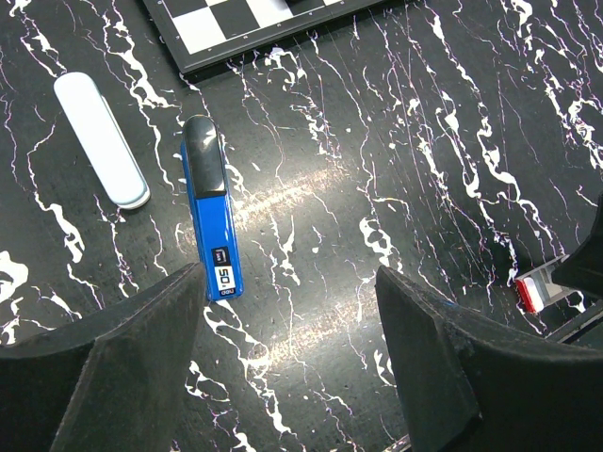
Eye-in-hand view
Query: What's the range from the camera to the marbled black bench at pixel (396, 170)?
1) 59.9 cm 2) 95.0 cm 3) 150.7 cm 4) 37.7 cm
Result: 4
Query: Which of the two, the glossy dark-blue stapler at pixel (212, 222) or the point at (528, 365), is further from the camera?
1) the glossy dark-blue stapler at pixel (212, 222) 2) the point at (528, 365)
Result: 1
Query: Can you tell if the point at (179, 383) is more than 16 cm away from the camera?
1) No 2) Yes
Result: 1
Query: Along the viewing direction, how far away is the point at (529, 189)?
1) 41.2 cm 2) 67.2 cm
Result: 1
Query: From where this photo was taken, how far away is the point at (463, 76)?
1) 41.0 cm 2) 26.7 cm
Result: 1
